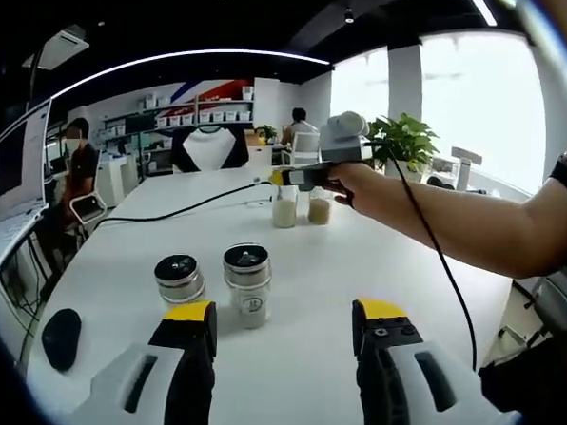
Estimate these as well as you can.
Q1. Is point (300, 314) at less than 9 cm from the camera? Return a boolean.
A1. false

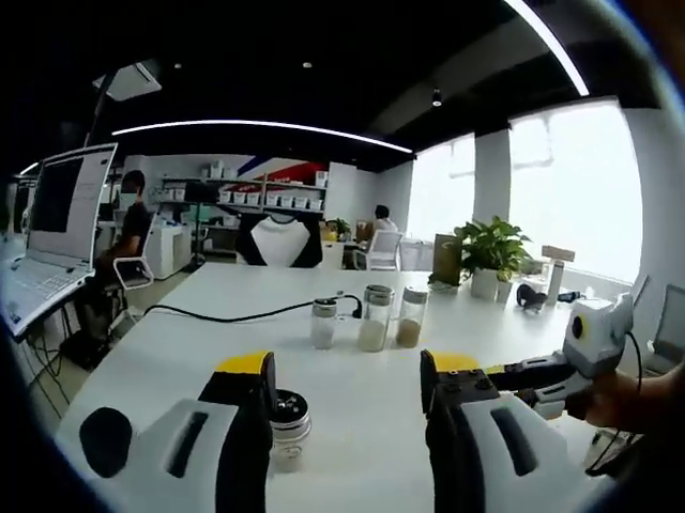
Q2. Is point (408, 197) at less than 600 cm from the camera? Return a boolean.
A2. true

